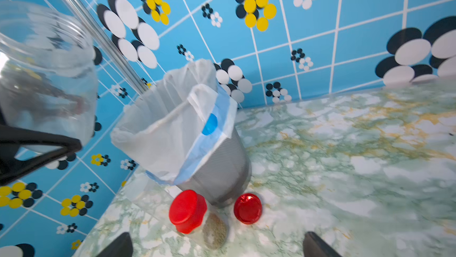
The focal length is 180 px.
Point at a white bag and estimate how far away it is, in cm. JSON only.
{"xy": [160, 134], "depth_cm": 27.2}
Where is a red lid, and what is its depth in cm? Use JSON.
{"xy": [188, 209], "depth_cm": 31.3}
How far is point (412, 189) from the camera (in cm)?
28.8
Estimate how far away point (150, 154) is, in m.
0.287
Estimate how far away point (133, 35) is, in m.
0.694
